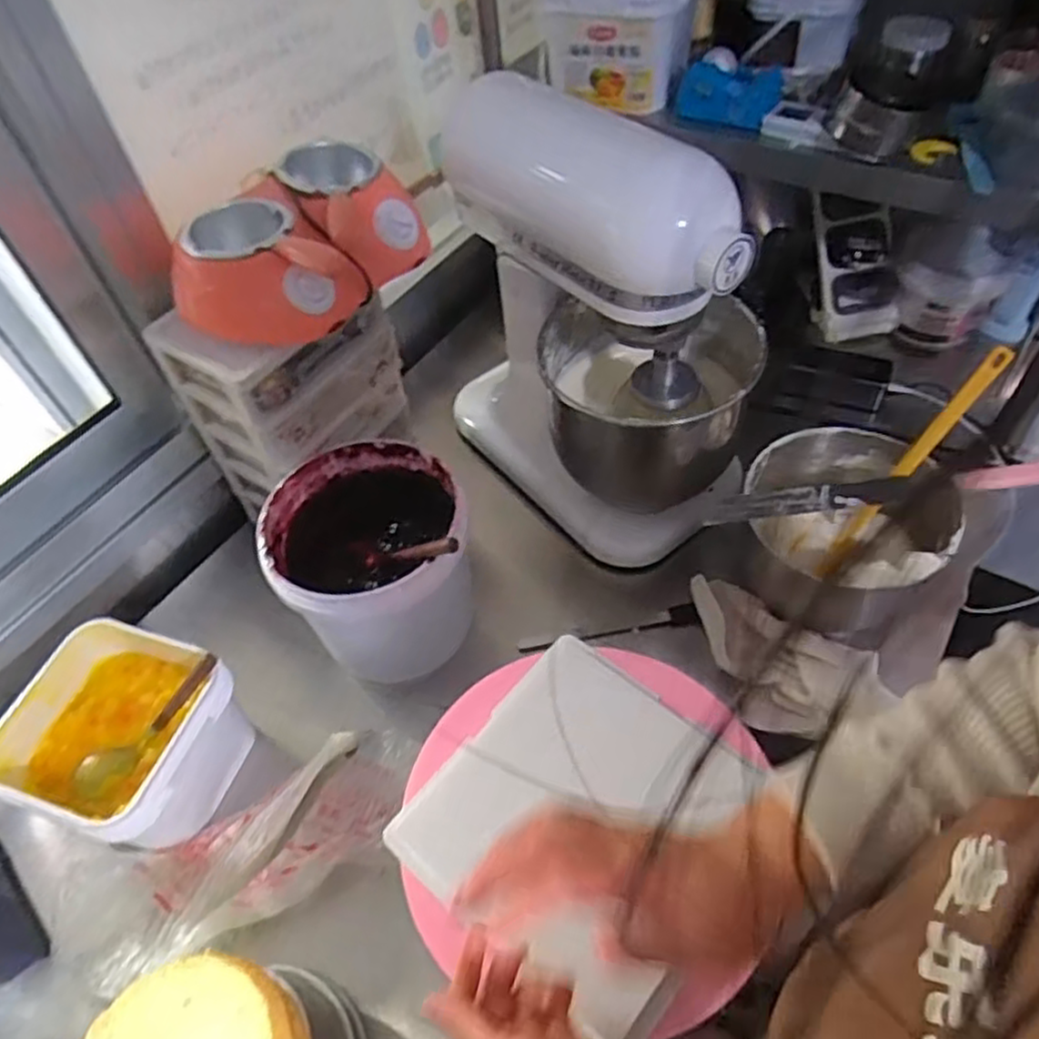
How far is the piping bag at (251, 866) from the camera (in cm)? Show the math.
Endpoints: (91, 965), (413, 752)
Actual size ~ 35.3 cm
Size in the image = sqrt((413 - 91)**2 + (965 - 752)**2) = 386 px
Focal length ~ 730 px
Distance from the camera = focal length * actual size / size in the image = 730 * 35.3 / 386 = 66.8 cm
